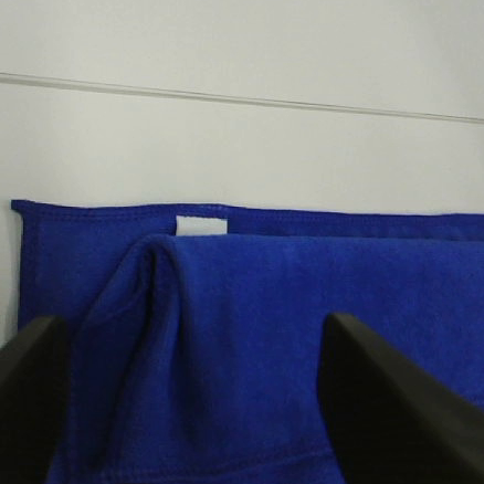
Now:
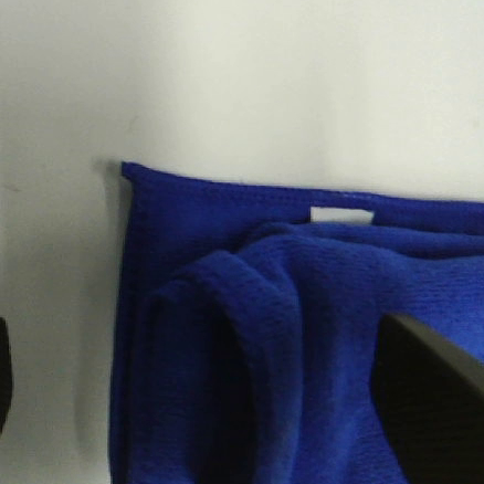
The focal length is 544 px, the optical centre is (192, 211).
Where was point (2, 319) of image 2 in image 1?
on the gripper
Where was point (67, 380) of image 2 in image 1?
out of view
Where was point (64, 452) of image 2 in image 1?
out of view
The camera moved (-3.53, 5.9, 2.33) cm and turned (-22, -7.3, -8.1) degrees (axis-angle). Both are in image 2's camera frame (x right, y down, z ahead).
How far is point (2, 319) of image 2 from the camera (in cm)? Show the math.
In image 1: it moves with the camera, so can't triangulate
Depth by eye ≈ 11.4 cm
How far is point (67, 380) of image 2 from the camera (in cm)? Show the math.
In image 1: out of view, so can't triangulate
Depth by eye ≈ 15.1 cm
